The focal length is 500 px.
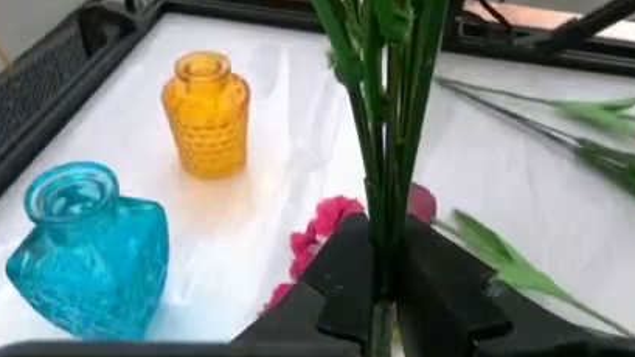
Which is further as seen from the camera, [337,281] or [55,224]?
[55,224]

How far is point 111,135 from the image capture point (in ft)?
1.675

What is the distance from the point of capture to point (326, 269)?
3.14 inches

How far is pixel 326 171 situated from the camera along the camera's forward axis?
486mm

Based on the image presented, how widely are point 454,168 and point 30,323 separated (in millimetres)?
380

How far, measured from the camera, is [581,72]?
645mm

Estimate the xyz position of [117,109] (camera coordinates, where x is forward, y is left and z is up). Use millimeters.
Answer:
(543, 214, 74)

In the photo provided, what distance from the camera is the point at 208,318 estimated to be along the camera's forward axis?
369 millimetres

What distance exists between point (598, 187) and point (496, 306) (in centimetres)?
49.1

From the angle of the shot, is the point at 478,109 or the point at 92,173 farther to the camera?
the point at 478,109

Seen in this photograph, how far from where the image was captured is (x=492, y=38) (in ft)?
2.168

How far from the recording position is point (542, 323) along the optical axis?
0.204 ft

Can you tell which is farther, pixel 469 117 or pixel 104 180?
pixel 469 117

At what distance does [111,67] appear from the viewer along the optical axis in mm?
589

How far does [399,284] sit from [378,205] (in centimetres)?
1.8

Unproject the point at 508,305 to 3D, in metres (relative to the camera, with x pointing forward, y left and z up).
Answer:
(0.067, -0.025, -0.017)

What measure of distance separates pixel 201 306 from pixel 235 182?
0.432ft
